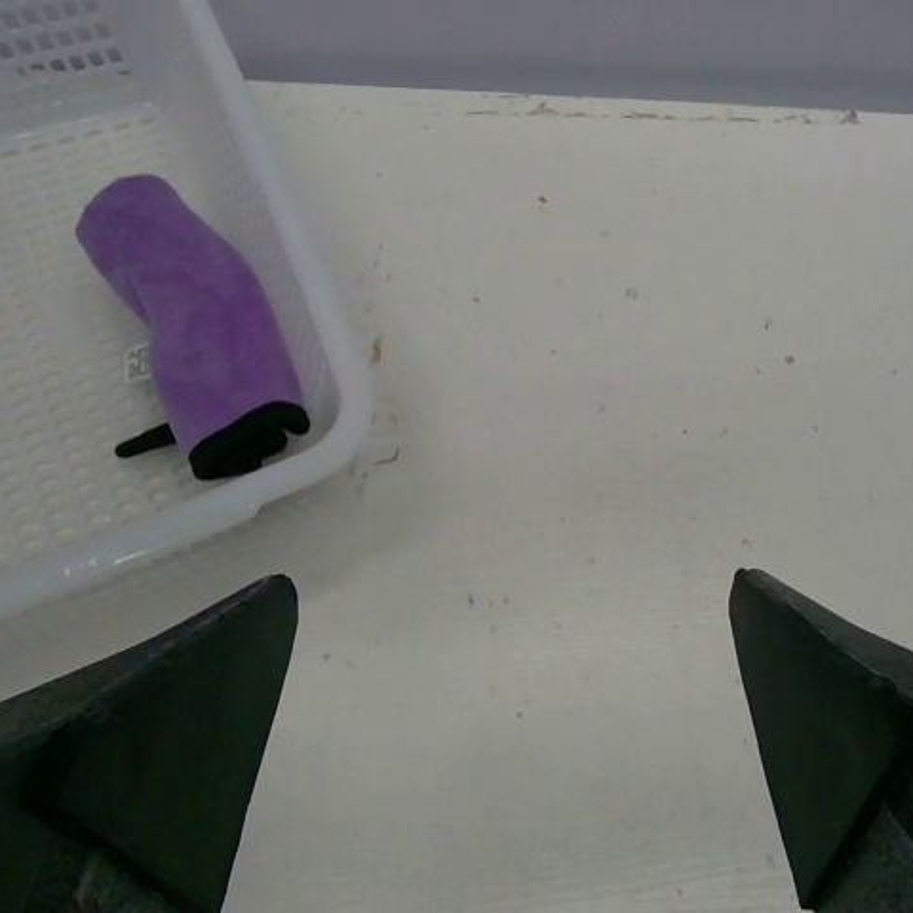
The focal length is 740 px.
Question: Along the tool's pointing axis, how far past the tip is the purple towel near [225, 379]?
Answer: 183 mm

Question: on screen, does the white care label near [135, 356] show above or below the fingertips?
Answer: above

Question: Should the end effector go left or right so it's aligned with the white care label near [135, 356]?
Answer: left

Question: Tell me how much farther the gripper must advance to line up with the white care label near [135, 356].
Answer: 231 mm

